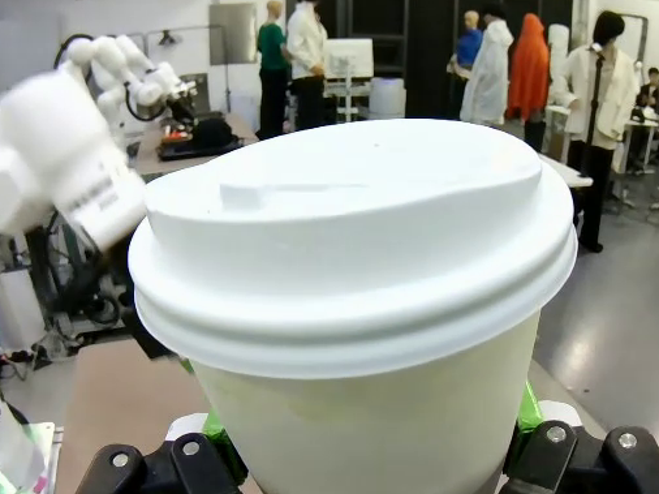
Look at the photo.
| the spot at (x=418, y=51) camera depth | 6.50 m. |
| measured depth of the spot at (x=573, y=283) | 2.79 m. |
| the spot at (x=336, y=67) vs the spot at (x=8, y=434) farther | The spot at (x=336, y=67). |
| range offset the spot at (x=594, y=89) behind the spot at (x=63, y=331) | 0.33 m. |
